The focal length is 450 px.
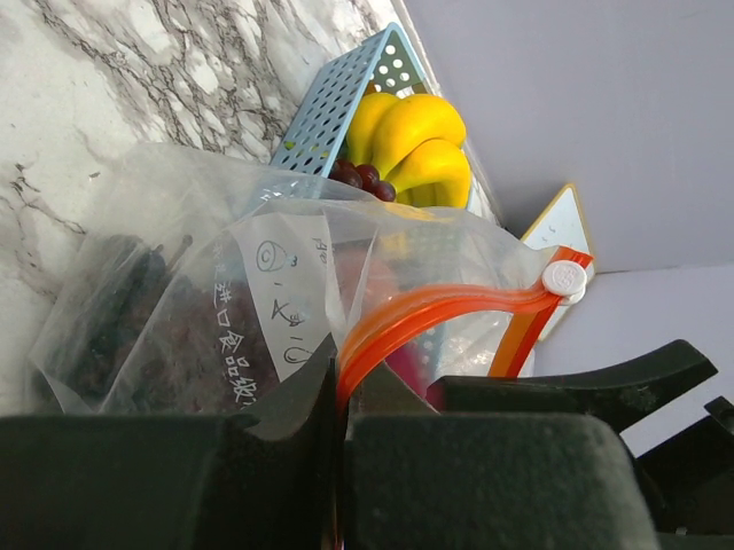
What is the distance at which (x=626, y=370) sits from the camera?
19.9cm

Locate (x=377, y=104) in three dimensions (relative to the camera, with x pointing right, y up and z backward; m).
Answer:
(0.005, 0.143, -0.363)

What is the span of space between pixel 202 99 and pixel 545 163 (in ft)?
2.113

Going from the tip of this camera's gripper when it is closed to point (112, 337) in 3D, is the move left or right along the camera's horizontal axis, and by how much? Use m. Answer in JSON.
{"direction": "left", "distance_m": 0.124}

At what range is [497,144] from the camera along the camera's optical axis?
2.575 ft

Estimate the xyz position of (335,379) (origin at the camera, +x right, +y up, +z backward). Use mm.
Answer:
(-8, -22, -99)

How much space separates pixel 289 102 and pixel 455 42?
0.375 meters

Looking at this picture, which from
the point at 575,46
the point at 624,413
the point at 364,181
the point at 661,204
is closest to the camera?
the point at 624,413

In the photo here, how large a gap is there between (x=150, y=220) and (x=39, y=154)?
62 mm

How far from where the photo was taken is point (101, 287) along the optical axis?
0.771 feet

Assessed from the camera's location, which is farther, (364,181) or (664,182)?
(664,182)

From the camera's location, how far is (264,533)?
0.046m

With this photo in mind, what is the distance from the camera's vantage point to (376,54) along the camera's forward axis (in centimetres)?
36.6

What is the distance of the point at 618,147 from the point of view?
0.726 metres

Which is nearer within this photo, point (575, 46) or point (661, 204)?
point (575, 46)

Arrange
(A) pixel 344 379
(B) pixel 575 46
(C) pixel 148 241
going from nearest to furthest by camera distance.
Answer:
(A) pixel 344 379
(C) pixel 148 241
(B) pixel 575 46

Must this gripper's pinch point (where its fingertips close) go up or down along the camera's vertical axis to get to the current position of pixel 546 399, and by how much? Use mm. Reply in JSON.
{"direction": "down", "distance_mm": 32}

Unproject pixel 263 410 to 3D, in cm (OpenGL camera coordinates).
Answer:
(-1.9, -2.3, -8.0)

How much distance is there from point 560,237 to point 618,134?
213 millimetres

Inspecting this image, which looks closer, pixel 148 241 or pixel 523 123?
pixel 148 241

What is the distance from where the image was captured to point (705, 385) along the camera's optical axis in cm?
79.1

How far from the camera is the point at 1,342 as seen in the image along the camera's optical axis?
0.686ft

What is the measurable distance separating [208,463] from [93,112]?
287mm

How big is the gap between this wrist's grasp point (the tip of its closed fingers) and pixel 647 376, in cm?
13.4

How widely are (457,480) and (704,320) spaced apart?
3.390ft

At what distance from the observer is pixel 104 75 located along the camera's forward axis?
0.261m

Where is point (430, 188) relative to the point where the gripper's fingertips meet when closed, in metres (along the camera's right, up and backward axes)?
(0.063, 0.106, -0.277)
